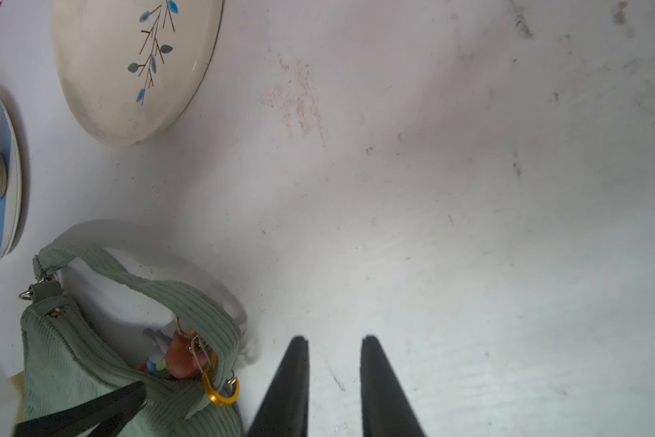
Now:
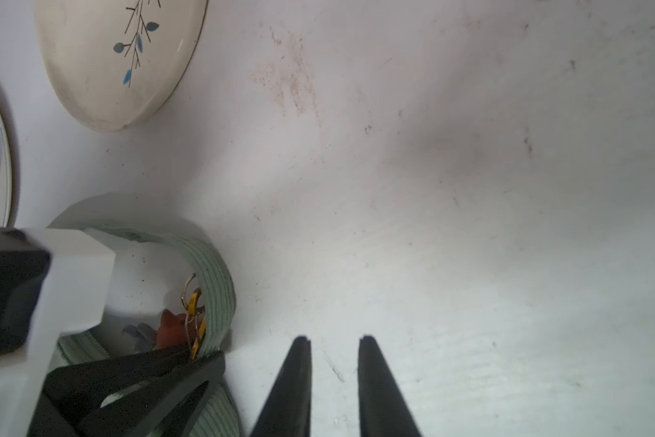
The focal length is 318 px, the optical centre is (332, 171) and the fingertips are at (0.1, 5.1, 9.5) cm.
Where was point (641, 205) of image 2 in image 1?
[618, 225]
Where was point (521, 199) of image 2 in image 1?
[511, 218]
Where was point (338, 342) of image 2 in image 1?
[340, 351]
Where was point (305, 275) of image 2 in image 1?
[308, 287]
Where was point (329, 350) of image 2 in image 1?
[330, 359]
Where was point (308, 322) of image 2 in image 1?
[310, 332]
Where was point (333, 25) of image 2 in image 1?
[337, 54]
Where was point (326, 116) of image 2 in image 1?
[330, 137]
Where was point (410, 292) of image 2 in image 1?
[408, 305]
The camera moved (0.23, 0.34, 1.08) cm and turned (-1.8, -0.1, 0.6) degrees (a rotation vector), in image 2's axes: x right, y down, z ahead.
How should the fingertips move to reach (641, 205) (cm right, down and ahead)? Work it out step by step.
In image 1: (618, 225)
Lens distortion: small
Without the rotation = (618, 225) rotated by (1.8, 0.1, -0.6) degrees = (618, 212)
Parallax in x = 618 - 641 = -23 px
Pixels from centre = 618 - 332 = 286 px
Depth = (focal length × move right - pixels from centre × move ahead) / parallax = (318 × 0.23 - 286 × 1.08) / (-23) = (73.14 - 308.88) / (-23) = -235.74 / (-23) = 10.2 cm
Right of the camera = (x - centre x) × depth / focal length = (641 - 332) × 10.2 / 318 = 9.9 cm
Down from the camera = (y - centre y) × depth / focal length = (205 - 171) × 10.2 / 318 = 1.1 cm
Offset = (right, down, depth) - fingertips = (9.9, 1.1, 10.2) - (0.1, 5.1, 9.5) = (9.8, -4.0, 0.7) cm
Between the fingers? no
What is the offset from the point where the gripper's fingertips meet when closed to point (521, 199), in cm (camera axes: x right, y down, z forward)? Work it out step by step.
In image 1: (511, 218)
Lens distortion: small, but non-square pixels can throw off triangulation
Depth ≈ 12.7 cm
Right of the camera = (x - centre x) × depth / focal length = (521 - 332) × 12.7 / 318 = 7.5 cm
Down from the camera = (y - centre y) × depth / focal length = (199 - 171) × 12.7 / 318 = 1.1 cm
Offset = (right, down, depth) - fingertips = (7.5, 1.1, 12.7) - (0.1, 5.1, 9.5) = (7.4, -4.0, 3.2) cm
Between the fingers? no
